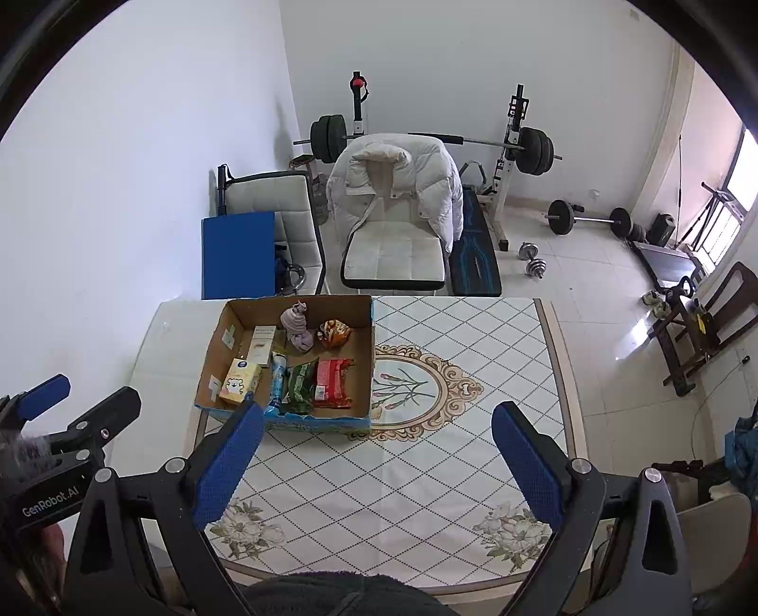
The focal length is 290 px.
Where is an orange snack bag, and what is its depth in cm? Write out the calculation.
Pixel: (334, 332)
Edges: (326, 348), (338, 320)
Size in pixels = sqrt((338 - 326)^2 + (348 - 320)^2) = 30 px
Physical size ≈ 6.4 cm
Distance from the camera = focal length * physical size / size in pixels = 290 * 6.4 / 30 = 61.9 cm
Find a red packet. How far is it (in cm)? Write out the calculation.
Pixel: (332, 383)
Edges: (332, 407), (334, 359)
Size in pixels = sqrt((334 - 332)^2 + (407 - 359)^2) = 48 px
Physical size ≈ 9.6 cm
Distance from the camera = focal length * physical size / size in pixels = 290 * 9.6 / 48 = 58.0 cm
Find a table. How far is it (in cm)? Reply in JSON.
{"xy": [473, 449], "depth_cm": 49.6}
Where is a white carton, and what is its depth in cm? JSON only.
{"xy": [262, 341], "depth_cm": 63.1}
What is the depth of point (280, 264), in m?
1.152
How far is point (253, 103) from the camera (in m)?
1.108
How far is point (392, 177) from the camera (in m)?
1.159
